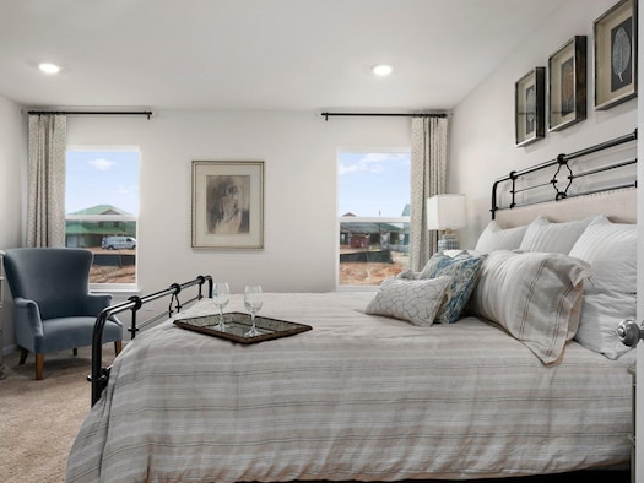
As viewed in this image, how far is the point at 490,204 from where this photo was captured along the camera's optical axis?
11.9ft

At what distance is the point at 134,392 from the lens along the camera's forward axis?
4.47 feet

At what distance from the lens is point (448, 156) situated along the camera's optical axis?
4528 mm

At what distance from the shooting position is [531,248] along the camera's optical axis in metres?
2.26

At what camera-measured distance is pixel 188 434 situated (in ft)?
4.42

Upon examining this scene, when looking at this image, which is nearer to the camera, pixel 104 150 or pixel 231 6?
pixel 231 6

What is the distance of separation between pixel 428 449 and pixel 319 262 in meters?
3.21

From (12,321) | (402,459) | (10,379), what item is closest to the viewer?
(402,459)

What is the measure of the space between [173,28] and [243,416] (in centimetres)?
252

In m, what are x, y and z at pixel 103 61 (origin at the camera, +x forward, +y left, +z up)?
(3.28, 1.68, 1.38)

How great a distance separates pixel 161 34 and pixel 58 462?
8.62 feet

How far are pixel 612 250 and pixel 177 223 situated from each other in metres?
3.84

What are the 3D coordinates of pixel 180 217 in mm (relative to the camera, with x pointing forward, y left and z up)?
(4481, 1482, 249)

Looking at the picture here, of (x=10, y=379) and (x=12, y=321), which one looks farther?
(x=12, y=321)

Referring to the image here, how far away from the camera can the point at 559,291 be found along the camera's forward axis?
1607 millimetres

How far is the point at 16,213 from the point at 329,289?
3.28m

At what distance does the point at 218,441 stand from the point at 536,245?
1.77 m

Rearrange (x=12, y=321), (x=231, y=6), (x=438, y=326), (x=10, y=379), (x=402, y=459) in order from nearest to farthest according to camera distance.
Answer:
(x=402, y=459) < (x=438, y=326) < (x=231, y=6) < (x=10, y=379) < (x=12, y=321)

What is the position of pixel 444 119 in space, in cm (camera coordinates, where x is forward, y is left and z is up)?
(444, -123, 122)

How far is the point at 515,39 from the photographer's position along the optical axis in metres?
3.04

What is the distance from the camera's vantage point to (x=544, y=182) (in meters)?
2.87

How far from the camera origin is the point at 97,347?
4.79 feet
